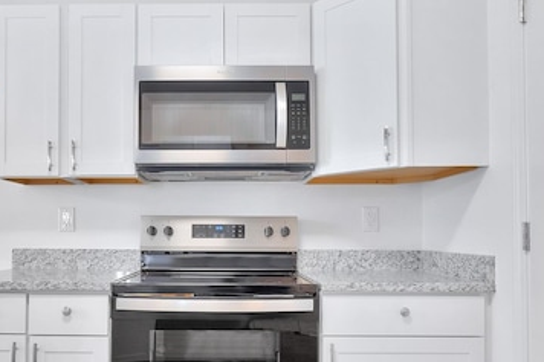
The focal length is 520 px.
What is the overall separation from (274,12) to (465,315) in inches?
58.5

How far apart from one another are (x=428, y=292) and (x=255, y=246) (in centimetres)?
87

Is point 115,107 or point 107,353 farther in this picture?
point 115,107

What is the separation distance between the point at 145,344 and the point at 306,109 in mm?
1173

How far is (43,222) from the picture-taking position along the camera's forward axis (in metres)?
2.53

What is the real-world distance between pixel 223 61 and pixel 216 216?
723 mm

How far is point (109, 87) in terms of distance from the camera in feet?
7.45

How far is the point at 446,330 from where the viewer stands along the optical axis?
195 cm

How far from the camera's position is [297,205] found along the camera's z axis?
2.61m

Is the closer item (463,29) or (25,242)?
(463,29)

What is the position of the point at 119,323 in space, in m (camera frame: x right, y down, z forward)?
(-0.57, 0.53, 1.87)

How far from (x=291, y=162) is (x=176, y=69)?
63 centimetres

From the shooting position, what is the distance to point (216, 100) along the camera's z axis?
2269 mm

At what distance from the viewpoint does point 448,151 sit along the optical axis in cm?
207

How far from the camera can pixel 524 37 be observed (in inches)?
73.2

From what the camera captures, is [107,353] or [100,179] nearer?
[107,353]

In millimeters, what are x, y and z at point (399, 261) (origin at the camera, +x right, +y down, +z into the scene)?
(624, 405, 2604)

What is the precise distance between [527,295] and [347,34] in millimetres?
1224

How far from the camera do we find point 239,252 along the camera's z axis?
250 cm

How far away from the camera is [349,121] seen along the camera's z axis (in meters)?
2.23

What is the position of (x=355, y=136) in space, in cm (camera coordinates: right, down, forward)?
(34, -18, 221)
